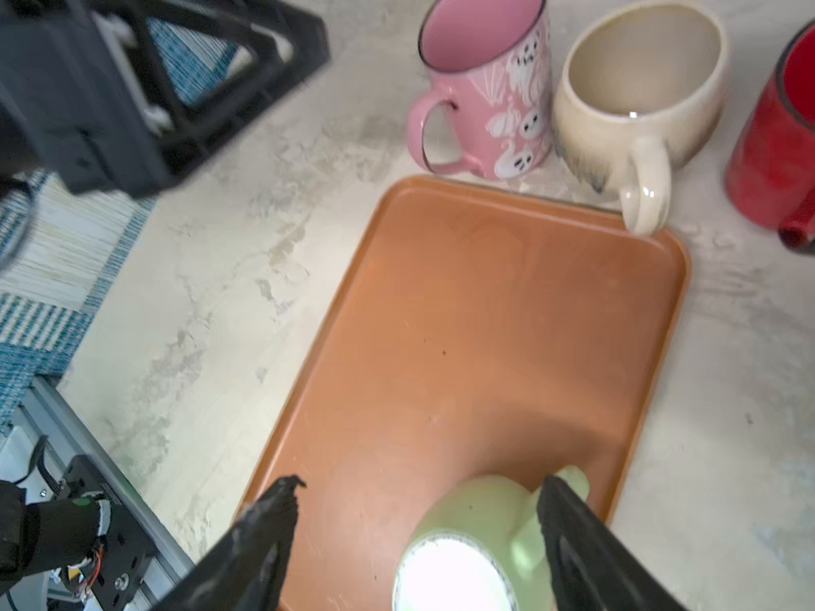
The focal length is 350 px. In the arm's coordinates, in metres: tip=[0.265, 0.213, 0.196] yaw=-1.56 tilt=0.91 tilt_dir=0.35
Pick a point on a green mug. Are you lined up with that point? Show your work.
Green mug: pixel (464, 507)
Going straight down, the gripper lands at: (512, 467)
Error right in the picture ~ -0.013 m
Error up in the picture ~ -0.014 m
Picture right, in the arm's axes = (cos(yaw), sin(yaw)) = (cos(-1.56), sin(-1.56)) = (0.011, -1.000)
Picture up, in the arm's axes = (-sin(yaw), cos(yaw)) = (1.000, 0.011)
Move = error right * picture right + error up * picture up = -0.013 * (0.011, -1.000) + (-0.014) * (1.000, 0.011) = (-0.014, 0.013) m
Goal = tip + move = (0.265, 0.213) + (-0.014, 0.013) = (0.251, 0.226) m
Distance to move = sqrt((-0.014)**2 + 0.013**2) = 0.019 m
Lined up (within 0.02 m)? 0.019 < 0.02, so yes
